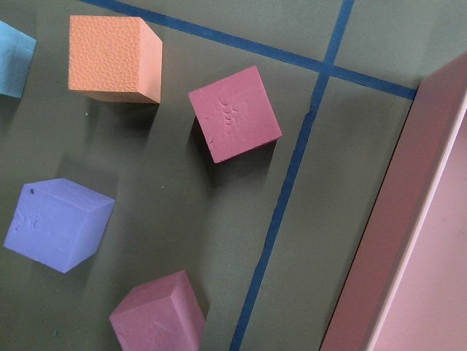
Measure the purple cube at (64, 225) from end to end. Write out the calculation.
Real size: about 8.0 cm
Opposite edges: (17, 206), (99, 240)
Size in the image = sqrt((99 - 17)^2 + (240 - 206)^2) = 89 px
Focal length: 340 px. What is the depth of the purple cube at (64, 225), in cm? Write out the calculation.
Distance = focal length * real size / size in the image = 340 * 8.0 / 89 = 30.6 cm
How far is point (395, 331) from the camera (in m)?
0.33
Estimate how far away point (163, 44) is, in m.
0.33
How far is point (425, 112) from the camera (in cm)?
28.2
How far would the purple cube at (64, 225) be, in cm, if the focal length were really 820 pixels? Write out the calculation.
Distance = focal length * real size / size in the image = 820 * 8.0 / 89 = 73.7 cm
